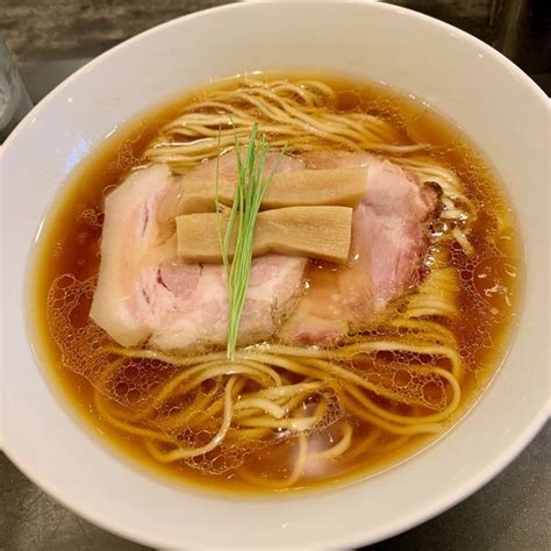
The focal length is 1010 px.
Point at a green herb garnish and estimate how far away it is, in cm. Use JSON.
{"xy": [242, 226], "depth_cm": 33.6}
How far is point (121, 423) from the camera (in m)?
0.33
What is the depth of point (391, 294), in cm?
34.4
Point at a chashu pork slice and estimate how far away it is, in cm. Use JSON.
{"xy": [174, 284], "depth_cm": 34.3}
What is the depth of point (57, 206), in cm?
38.2
